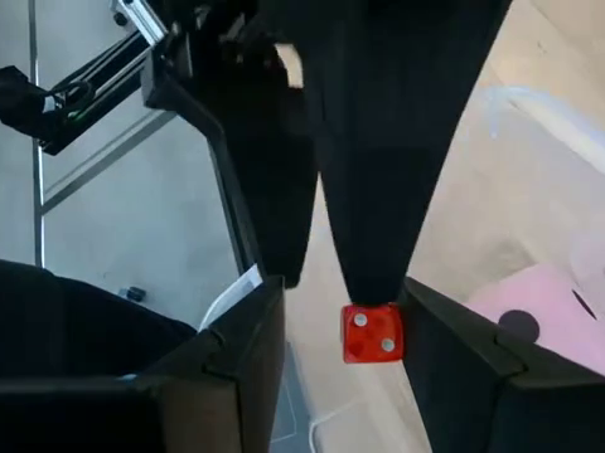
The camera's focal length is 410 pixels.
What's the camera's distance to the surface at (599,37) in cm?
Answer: 27.9
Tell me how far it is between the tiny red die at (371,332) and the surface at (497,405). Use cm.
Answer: 3.4
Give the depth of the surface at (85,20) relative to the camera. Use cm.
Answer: 245.3
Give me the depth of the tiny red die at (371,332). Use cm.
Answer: 9.2
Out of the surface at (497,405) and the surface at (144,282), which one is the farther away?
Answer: surface at (144,282)
